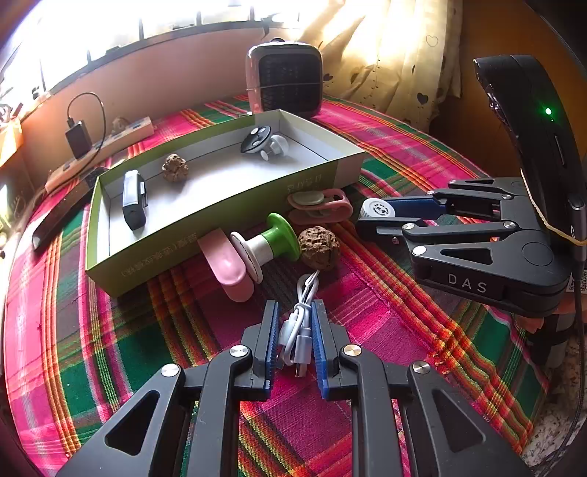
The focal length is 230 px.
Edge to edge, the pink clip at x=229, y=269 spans 1.7 centimetres.
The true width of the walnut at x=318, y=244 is 2.4 centimetres.
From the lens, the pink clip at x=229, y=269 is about 11.7 centimetres away.
